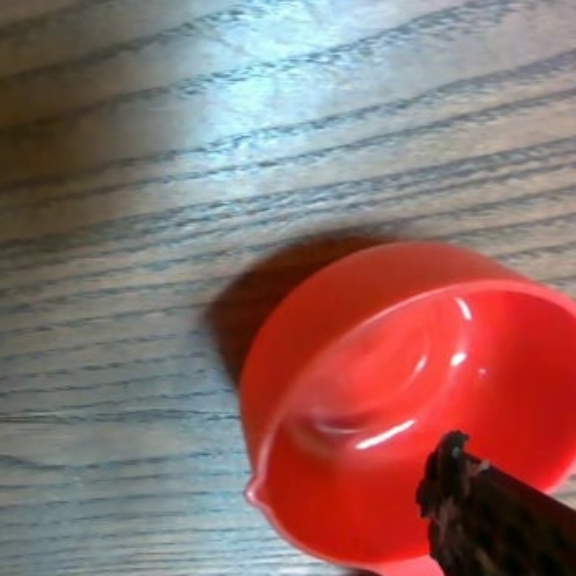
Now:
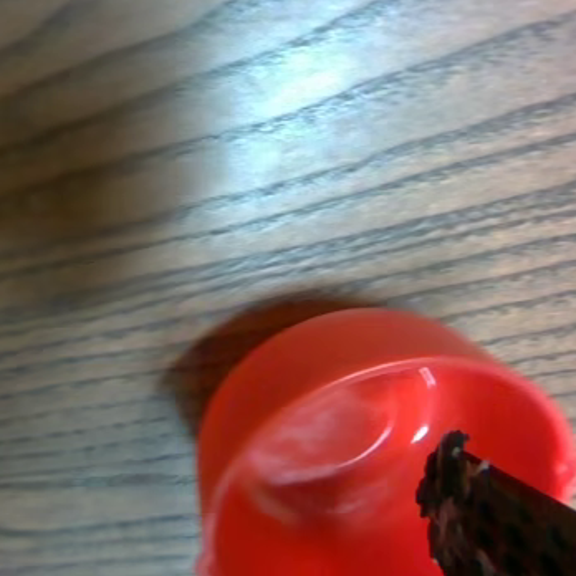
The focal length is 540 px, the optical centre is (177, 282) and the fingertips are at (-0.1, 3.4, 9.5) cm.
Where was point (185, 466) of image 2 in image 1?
[219, 402]
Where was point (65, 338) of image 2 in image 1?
[106, 268]
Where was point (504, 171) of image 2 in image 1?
[548, 114]
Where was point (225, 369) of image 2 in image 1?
[266, 305]
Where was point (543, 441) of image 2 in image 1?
out of view
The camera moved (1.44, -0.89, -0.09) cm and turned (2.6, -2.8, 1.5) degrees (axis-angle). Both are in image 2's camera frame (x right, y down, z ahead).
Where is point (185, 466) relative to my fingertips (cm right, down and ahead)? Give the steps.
Same point in image 1: (219, 402)
Lens distortion: small
Corrected for the turn = (219, 402) rotated by (-2.6, 2.8, -1.5) degrees = (250, 427)
Parallax in x = 250 - 185 = 65 px
Pixels from centre = 250 - 177 = 73 px
Depth = (focal length * move right - pixels from centre * move ahead) / parallax = (540 * 1.44 - 73 * (-0.09)) / 65 = (777.6 - (-6.57)) / 65 = 784.17 / 65 = 12.1 cm
Right of the camera = (x - centre x) * depth / focal length = (185 - 177) * 12.1 / 540 = 0.2 cm
Down from the camera = (y - centre y) * depth / focal length = (466 - 282) * 12.1 / 540 = 4.1 cm
Offset = (right, down, depth) - fingertips = (0.2, 4.1, 12.1) - (-0.1, 3.4, 9.5) = (0.3, 0.7, 2.6) cm
Between the fingers? no
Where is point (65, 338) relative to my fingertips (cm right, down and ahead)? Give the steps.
Same point in image 1: (106, 268)
Lens distortion: small
Corrected for the turn = (106, 268) rotated by (-2.6, 2.8, -1.5) degrees = (133, 294)
Parallax in x = 133 - 65 = 68 px
Pixels from centre = 133 - 177 = -44 px
Depth = (focal length * move right - pixels from centre * move ahead) / parallax = (540 * 1.44 - (-44) * (-0.09)) / 68 = (777.6 - 3.96) / 68 = 773.64 / 68 = 11.4 cm
Right of the camera = (x - centre x) * depth / focal length = (65 - 177) * 11.4 / 540 = -2.4 cm
Down from the camera = (y - centre y) * depth / focal length = (338 - 282) * 11.4 / 540 = 1.2 cm
Offset = (right, down, depth) - fingertips = (-2.4, 1.2, 11.4) - (-0.1, 3.4, 9.5) = (-2.3, -2.2, 1.9) cm
Between the fingers? no
